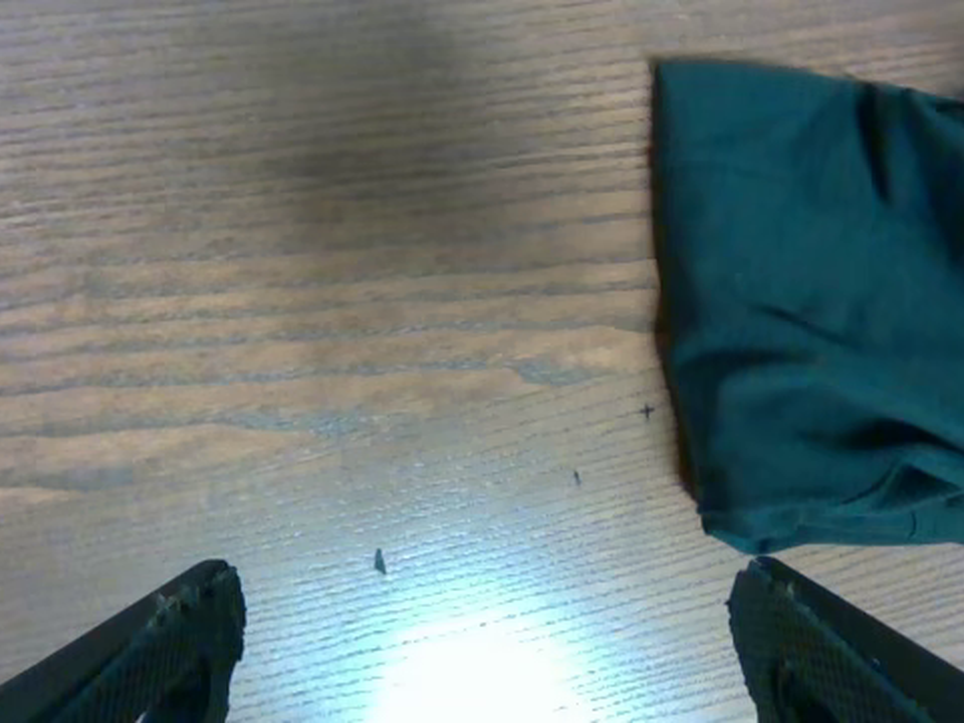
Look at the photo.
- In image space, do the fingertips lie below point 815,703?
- No
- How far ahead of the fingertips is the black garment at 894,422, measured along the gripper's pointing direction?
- Approximately 149 millimeters
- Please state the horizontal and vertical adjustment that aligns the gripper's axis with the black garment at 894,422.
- Right by 160 millimeters, down by 62 millimeters
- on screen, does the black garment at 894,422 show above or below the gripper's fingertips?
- Above
